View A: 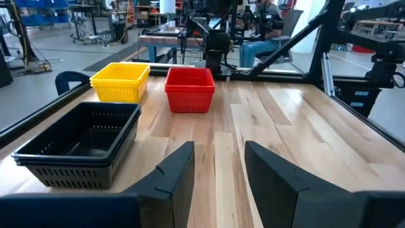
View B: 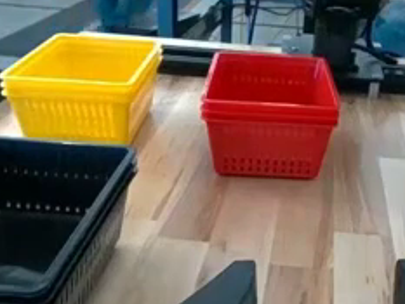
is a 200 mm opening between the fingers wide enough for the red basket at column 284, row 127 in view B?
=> Yep.
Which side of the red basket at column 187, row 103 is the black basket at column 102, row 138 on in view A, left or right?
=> Left.
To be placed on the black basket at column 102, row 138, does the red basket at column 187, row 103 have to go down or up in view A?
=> Down.
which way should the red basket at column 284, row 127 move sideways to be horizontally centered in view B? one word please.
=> Left.
